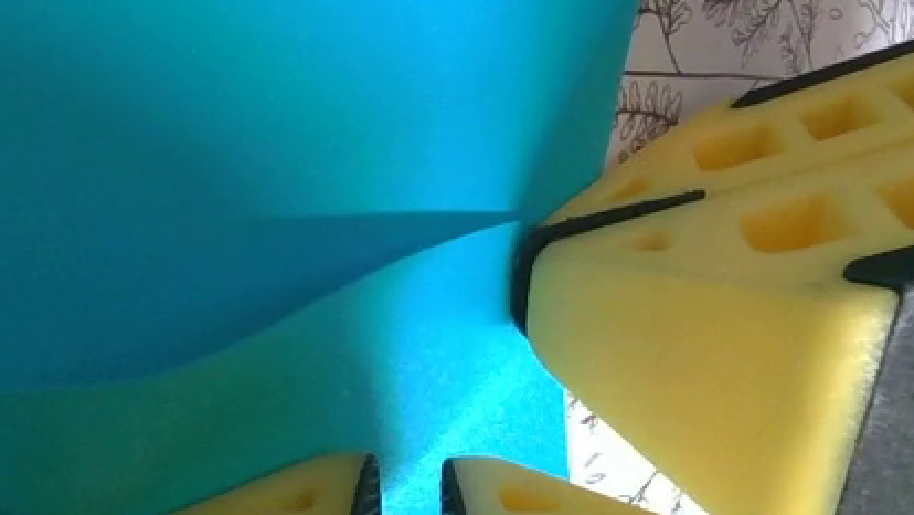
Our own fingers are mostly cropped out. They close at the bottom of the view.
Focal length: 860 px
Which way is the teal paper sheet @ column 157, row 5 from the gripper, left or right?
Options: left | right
left
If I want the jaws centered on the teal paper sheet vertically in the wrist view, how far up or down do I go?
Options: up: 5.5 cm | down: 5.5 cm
up: 5.5 cm
